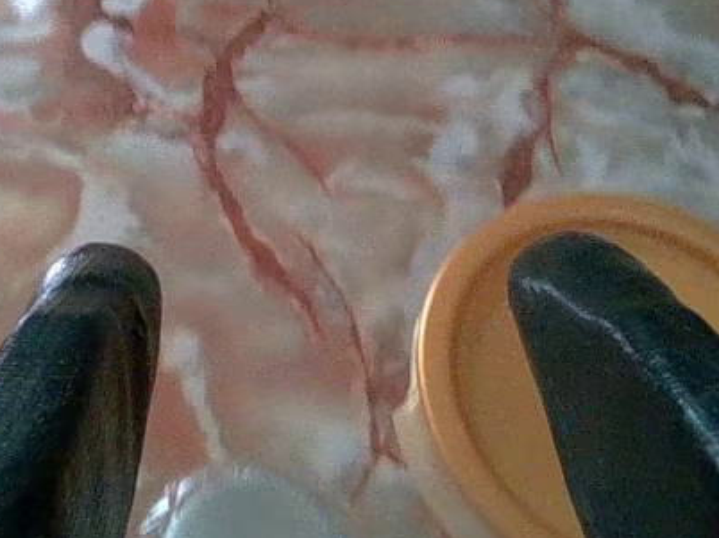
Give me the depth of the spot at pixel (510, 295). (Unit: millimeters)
107 millimeters.
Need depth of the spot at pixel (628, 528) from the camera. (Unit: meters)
0.080 meters.
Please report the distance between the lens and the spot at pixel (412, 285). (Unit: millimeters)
296 millimeters.
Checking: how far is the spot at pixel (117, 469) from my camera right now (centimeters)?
8.4 centimeters.
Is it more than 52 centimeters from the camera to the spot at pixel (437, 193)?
Nope.
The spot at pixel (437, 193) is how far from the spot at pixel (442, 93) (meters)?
0.059 meters.
